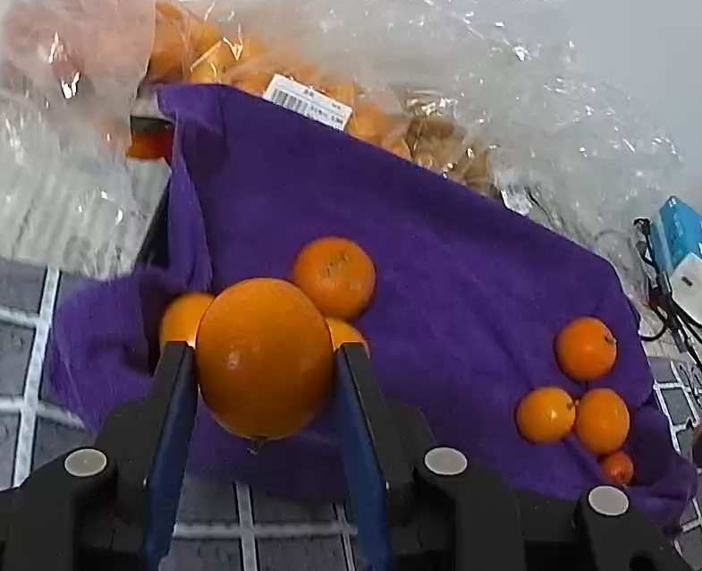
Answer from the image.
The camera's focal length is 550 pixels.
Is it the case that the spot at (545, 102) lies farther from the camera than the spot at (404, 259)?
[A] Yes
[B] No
A
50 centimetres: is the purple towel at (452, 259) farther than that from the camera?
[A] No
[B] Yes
A
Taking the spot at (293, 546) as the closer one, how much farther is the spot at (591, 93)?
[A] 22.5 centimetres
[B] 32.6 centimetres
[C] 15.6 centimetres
A
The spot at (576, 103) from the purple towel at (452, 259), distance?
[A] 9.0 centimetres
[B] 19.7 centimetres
B
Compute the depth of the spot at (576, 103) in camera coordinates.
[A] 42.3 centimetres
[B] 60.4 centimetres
A
